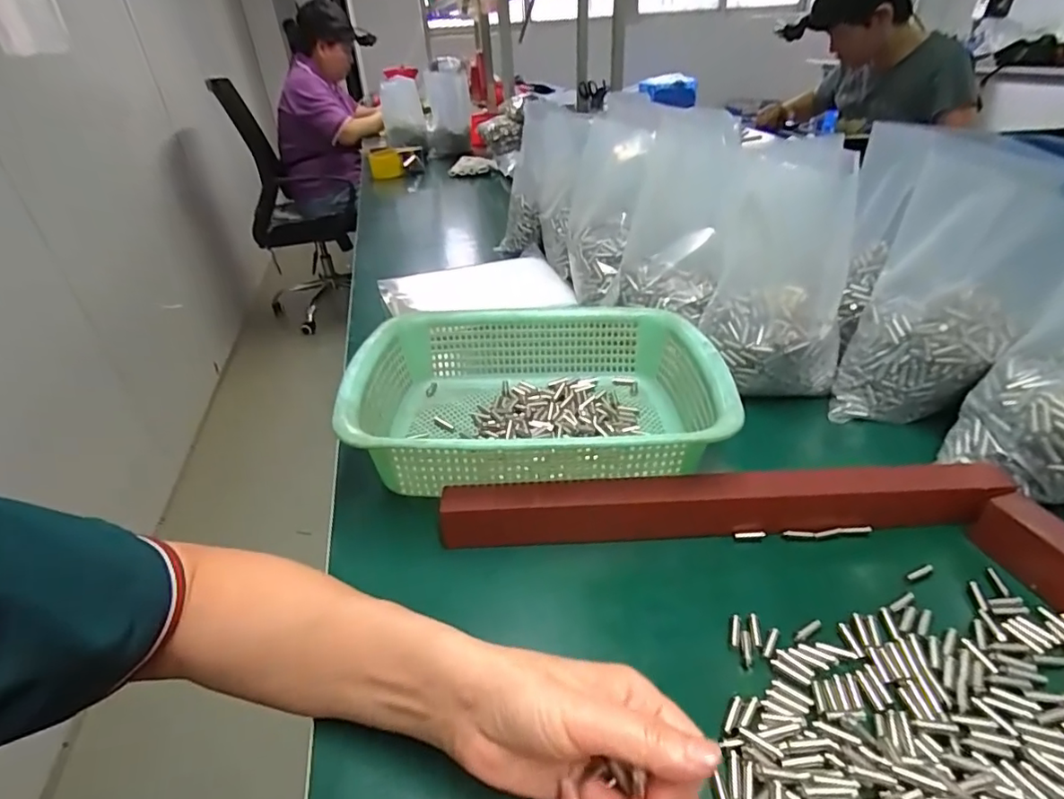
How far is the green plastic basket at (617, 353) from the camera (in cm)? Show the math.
Edges: (331, 420), (734, 381)
Actual size: about 35.5 cm
Apparent size = sqrt((734 - 331)^2 + (420 - 381)^2) = 405 px
Focal length: about 540 px
Distance = focal length * actual size / apparent size = 540 * 35.5 / 405 = 47.3 cm
